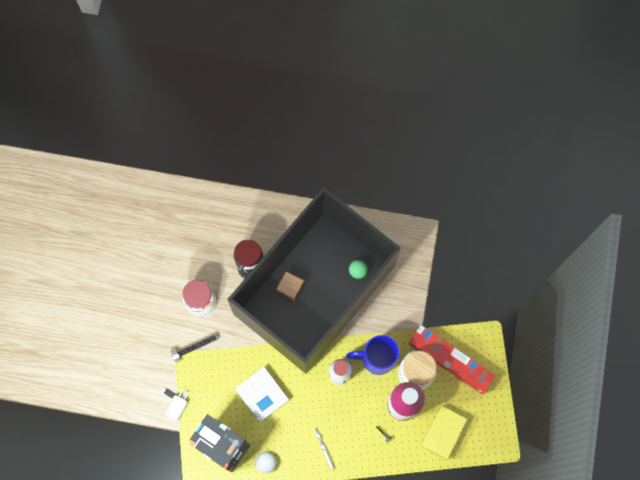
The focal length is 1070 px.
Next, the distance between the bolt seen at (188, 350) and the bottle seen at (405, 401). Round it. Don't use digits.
Forty-eight centimetres

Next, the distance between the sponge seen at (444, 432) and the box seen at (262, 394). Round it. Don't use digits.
Thirty-eight centimetres

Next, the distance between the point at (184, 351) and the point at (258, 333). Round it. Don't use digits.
Sixteen centimetres

